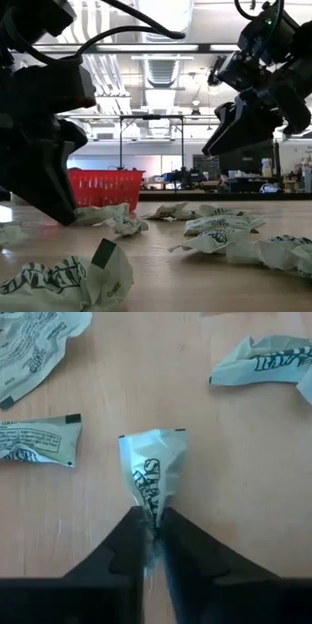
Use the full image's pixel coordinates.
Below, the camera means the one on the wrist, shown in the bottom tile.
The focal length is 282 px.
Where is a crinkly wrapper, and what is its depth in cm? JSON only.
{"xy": [151, 472], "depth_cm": 10.4}
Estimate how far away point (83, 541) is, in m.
0.112
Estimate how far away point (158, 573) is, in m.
0.107
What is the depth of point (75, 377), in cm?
12.8
